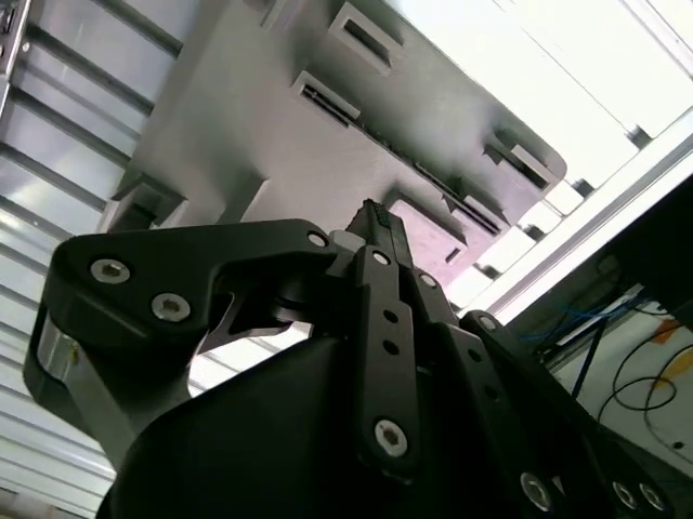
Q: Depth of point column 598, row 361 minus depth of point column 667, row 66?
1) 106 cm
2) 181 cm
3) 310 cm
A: 1
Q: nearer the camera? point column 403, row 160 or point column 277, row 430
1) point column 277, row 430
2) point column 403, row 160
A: 1
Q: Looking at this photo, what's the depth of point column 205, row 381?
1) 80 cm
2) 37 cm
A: 2
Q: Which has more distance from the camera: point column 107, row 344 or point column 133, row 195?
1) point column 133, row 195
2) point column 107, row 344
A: 1
